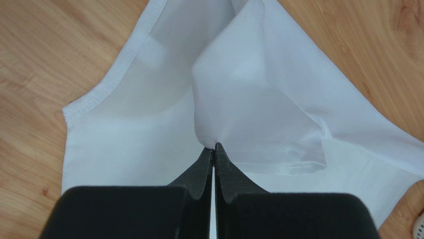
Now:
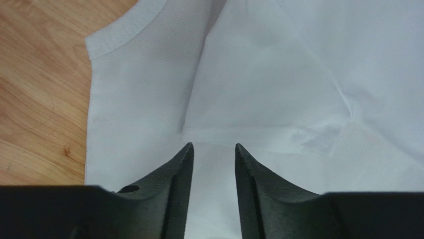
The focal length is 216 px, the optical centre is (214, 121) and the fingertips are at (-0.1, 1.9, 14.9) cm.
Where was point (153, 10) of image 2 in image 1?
[112, 85]
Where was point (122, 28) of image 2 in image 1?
[89, 99]
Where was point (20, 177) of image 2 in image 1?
[4, 216]
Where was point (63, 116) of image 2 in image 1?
[43, 163]
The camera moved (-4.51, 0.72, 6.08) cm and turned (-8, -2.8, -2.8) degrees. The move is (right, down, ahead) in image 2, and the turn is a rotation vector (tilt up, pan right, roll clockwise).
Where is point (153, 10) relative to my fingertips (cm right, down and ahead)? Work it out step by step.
In image 1: (112, 85)
Lens distortion: small
With the camera's turn undone = (112, 85) rotated by (8, 2.8, 2.8) degrees = (124, 49)
Disparity in y = 49 - 10 = 39 px
Pixels from centre = 49 - 121 = -72 px
Depth = (focal length × move down - pixels from centre × move ahead) / disparity = (216 × 0.72 - (-72) × 6.08) / 39 = (155.52 - (-437.76)) / 39 = 593.28 / 39 = 15.2 cm
Right of the camera = (x - centre x) × depth / focal length = (153 - 214) × 15.2 / 216 = -4.3 cm
Down from the camera = (y - centre y) × depth / focal length = (10 - 121) × 15.2 / 216 = -7.8 cm
Offset = (right, down, depth) - fingertips = (-4.3, -7.8, 15.2) - (-0.1, 1.9, 14.9) = (-4.2, -9.7, 0.3) cm
If I closed now, would that point be between the fingertips? no
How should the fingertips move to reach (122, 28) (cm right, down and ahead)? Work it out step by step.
In image 1: (89, 99)
Lens distortion: small
With the camera's turn undone = (89, 99) rotated by (8, 2.8, 2.8) degrees = (102, 63)
Disparity in y = 63 - 28 = 35 px
Pixels from centre = 63 - 121 = -58 px
Depth = (focal length × move down - pixels from centre × move ahead) / disparity = (216 × 0.72 - (-58) × 6.08) / 35 = (155.52 - (-352.64)) / 35 = 508.16 / 35 = 14.5 cm
Right of the camera = (x - centre x) × depth / focal length = (122 - 214) × 14.5 / 216 = -6.2 cm
Down from the camera = (y - centre y) × depth / focal length = (28 - 121) × 14.5 / 216 = -6.2 cm
Offset = (right, down, depth) - fingertips = (-6.2, -6.2, 14.5) - (-0.1, 1.9, 14.9) = (-6.1, -8.1, -0.4) cm
If I closed now, would that point be between the fingertips? no
